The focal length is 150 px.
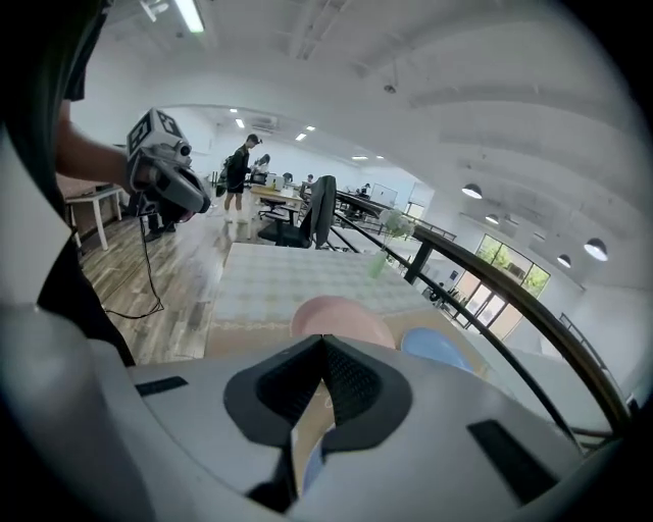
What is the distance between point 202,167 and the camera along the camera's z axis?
3.683 m

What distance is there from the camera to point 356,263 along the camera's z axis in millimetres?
741

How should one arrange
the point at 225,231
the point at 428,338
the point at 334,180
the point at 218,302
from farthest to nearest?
the point at 225,231 > the point at 334,180 > the point at 428,338 > the point at 218,302

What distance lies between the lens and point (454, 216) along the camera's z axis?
4531 millimetres

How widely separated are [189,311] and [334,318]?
128.5 centimetres

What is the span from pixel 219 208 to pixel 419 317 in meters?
4.261

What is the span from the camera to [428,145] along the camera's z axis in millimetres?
2951

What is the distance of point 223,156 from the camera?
3.871 m

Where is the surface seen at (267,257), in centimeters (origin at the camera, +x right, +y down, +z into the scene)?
(-22.3, -1.1, 57.6)

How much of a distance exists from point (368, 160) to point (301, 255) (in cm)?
531.9

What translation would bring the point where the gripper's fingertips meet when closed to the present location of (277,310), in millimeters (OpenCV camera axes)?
(-116, 75, 266)

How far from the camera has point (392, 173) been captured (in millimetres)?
4633

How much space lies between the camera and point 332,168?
4662 millimetres

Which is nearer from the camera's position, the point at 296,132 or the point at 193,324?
the point at 193,324

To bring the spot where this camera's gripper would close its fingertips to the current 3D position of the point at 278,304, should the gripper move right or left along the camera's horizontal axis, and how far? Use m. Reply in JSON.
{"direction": "left", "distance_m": 0.118}

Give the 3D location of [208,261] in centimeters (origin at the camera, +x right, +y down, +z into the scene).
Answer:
(-137.8, 1.4, 156.9)

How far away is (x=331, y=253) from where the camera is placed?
30.08 inches

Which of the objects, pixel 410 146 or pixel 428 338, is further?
pixel 410 146

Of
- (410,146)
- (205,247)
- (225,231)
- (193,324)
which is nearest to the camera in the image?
(193,324)

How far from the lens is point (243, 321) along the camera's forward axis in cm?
31.3

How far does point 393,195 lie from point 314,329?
5578 millimetres

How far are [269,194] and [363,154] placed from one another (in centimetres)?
400.9

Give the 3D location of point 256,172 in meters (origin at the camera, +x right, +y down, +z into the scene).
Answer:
(-1.369, -1.748, 2.685)

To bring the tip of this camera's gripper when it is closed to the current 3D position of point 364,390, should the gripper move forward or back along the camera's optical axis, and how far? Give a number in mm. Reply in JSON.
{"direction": "back", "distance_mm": 41}

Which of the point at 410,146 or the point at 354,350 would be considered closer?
the point at 354,350

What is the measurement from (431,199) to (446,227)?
1.279 m

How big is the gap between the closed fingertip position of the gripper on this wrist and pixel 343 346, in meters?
0.024
